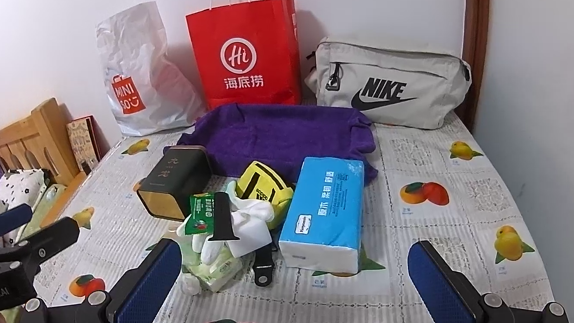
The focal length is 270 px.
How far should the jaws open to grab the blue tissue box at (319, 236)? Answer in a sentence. My estimate is 8.5 cm.
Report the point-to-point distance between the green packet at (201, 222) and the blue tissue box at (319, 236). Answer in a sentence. I get 13.6 cm.
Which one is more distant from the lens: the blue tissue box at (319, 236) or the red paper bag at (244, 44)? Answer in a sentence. That would be the red paper bag.
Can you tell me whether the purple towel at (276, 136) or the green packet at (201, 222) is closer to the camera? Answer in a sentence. That would be the green packet.
